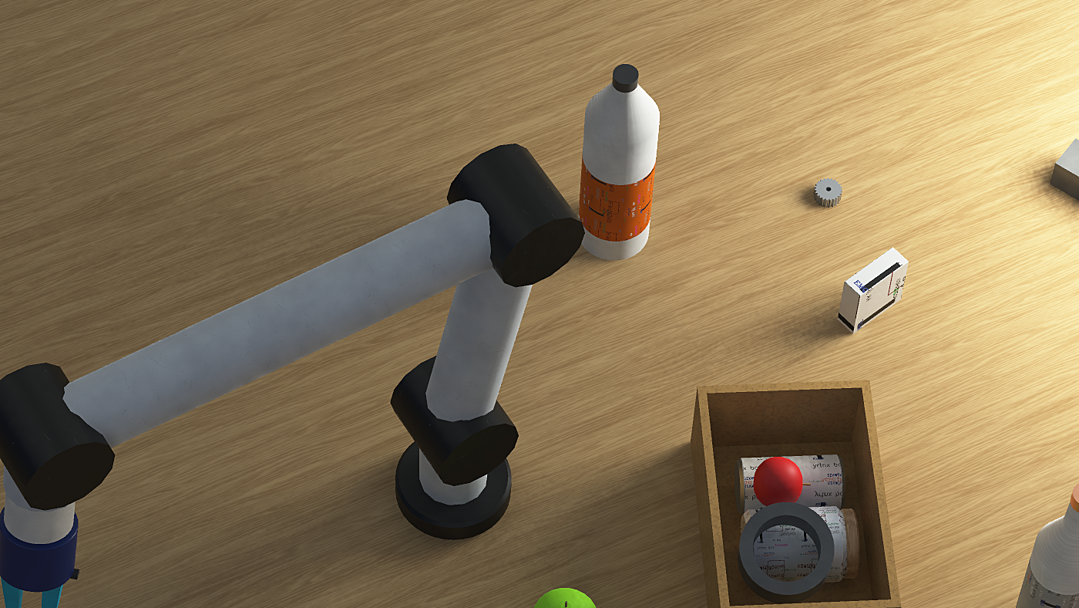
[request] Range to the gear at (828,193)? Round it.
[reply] 4.2 m
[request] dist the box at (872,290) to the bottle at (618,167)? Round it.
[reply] 0.3 m
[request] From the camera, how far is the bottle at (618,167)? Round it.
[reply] 4.0 m
